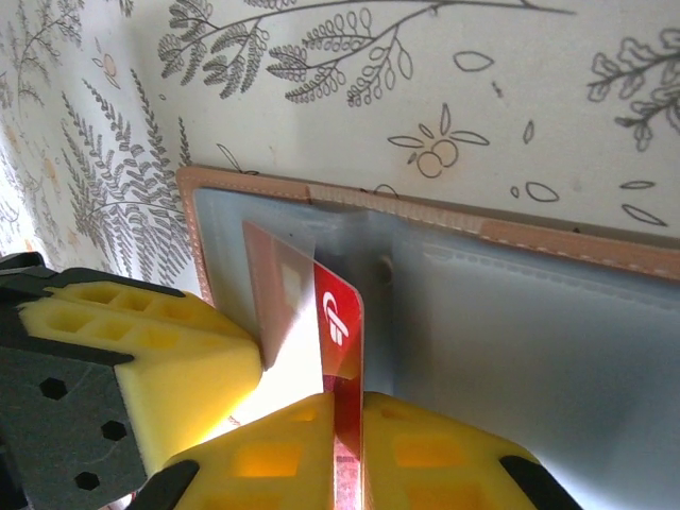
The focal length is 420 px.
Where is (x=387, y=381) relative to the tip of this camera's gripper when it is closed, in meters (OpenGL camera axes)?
(0.010, 0.005, -0.008)

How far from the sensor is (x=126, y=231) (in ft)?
0.627

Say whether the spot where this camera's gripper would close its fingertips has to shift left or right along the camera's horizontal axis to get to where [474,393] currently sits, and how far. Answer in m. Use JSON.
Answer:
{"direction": "right", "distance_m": 0.026}

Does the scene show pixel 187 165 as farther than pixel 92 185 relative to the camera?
No

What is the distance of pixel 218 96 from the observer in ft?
0.365

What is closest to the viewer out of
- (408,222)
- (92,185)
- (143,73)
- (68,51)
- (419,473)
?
(419,473)

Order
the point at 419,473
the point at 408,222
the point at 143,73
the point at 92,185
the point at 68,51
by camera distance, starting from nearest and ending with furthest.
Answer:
1. the point at 419,473
2. the point at 408,222
3. the point at 143,73
4. the point at 68,51
5. the point at 92,185

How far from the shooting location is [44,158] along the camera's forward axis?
0.774 ft

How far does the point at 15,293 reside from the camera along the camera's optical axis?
0.118 m

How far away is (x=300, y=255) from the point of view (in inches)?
3.98

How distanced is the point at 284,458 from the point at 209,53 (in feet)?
0.320

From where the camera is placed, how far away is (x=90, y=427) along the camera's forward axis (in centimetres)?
10.2

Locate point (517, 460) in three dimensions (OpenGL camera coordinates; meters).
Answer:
(0.026, -0.031, -0.061)

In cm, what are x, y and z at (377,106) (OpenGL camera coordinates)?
(0.7, 2.9, -8.0)

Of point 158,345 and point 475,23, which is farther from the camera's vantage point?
point 158,345

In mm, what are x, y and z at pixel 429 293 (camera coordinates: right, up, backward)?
(18, -8, -85)

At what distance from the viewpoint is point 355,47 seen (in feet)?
0.258

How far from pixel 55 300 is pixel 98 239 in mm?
120

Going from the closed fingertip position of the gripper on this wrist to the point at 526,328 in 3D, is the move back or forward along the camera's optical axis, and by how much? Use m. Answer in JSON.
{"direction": "back", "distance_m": 0.019}

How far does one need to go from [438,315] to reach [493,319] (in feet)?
0.038

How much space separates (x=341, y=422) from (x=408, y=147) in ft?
0.192

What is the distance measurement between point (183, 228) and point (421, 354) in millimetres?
103

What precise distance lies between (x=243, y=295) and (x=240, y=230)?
0.072ft

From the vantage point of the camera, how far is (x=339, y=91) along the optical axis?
0.278 ft

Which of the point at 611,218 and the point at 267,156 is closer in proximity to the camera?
the point at 611,218

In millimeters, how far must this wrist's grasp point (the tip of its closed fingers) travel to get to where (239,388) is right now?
44

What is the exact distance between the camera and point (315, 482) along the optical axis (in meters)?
0.057
